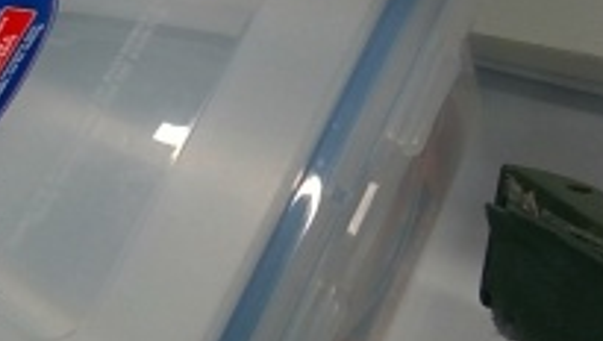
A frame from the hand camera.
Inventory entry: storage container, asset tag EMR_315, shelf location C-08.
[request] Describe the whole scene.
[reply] A large clear plastic container with a blue strip along its edge fills most of the view, with part of a blue and red label at the top left. On the right, a dark greenish object with worn-looking edges is partly in view against a pale surface.
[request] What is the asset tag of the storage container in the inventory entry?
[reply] The asset tag is EMR_315.
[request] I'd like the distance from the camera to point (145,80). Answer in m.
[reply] 0.113
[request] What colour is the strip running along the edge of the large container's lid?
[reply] The strip is blue.
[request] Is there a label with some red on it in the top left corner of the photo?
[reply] Yes, there is.
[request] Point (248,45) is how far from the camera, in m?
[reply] 0.109
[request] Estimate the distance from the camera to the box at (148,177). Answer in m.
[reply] 0.104
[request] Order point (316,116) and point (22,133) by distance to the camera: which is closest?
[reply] point (316,116)
